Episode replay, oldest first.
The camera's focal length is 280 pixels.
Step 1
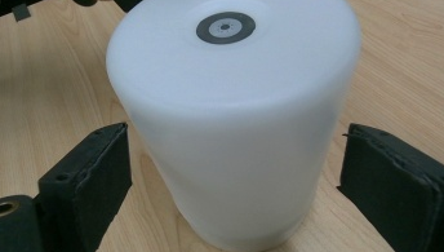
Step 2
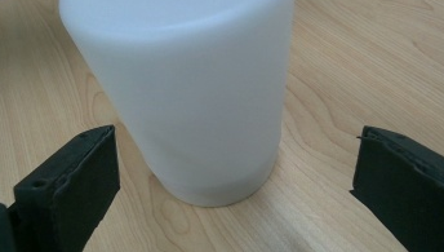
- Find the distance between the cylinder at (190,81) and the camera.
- ~0.091 meters.
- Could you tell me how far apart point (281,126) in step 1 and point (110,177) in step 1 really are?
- ~0.050 meters.
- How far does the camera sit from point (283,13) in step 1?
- ~0.078 meters.
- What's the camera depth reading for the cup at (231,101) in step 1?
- ~0.061 meters.
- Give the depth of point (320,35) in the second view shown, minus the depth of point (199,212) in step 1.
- 0.139 meters.
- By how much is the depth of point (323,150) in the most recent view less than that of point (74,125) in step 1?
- 0.059 meters.
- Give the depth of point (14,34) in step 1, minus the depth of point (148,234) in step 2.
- 0.193 meters.
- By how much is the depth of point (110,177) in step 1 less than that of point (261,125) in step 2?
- 0.047 meters.
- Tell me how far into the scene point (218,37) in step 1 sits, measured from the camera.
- ~0.075 meters.
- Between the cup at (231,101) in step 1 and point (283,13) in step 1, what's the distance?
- ~0.034 meters.
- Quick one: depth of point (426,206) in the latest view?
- ~0.068 meters.
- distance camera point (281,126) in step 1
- ~0.065 meters.
